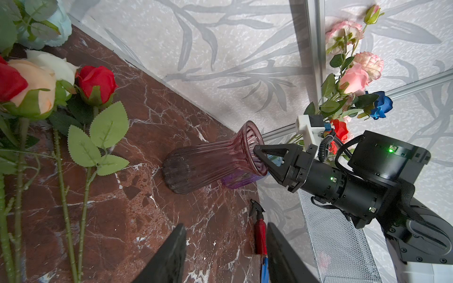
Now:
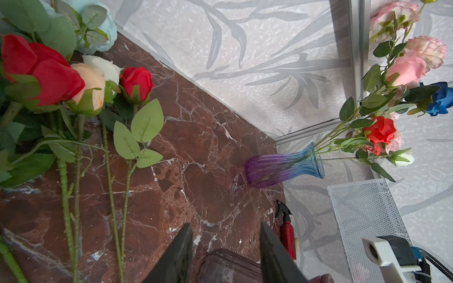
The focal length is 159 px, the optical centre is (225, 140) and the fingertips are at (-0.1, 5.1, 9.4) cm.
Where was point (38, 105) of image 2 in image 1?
out of view
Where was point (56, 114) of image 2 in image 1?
out of view
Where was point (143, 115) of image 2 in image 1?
[104, 118]
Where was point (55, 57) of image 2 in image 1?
out of view
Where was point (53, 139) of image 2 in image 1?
out of view
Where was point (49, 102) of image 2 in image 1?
out of view
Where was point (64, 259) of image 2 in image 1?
out of view
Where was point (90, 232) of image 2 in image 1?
[38, 252]
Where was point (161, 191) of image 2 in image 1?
[127, 199]
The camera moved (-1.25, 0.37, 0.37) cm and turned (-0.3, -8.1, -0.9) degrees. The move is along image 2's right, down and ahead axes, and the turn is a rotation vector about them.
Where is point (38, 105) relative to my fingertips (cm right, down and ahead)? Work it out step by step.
Match in image 1: out of view, so can't triangulate
Estimated depth ~ 15.4 cm
Right of the camera = (x - centre x) * depth / focal length = (38 - 225) * 15.4 / 159 = -18.1 cm
Down from the camera = (y - centre y) * depth / focal length = (105 - 140) * 15.4 / 159 = -3.4 cm
Offset = (right, down, depth) - fingertips = (-18.1, -3.4, 15.4) - (-0.1, 5.1, 9.4) = (-18.0, -8.5, 6.0) cm
Would closing now pinch that exact spot? no
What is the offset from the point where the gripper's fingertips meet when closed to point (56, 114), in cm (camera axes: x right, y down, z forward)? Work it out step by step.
Match in image 1: out of view, so can't triangulate
Estimated depth ~ 19.4 cm
Right of the camera ~ -20.8 cm
Down from the camera ~ -3.1 cm
Offset = (right, down, depth) - fingertips = (-20.8, -3.1, 19.4) - (-0.1, 5.1, 9.4) = (-20.7, -8.2, 10.0) cm
Would closing now pinch that exact spot? no
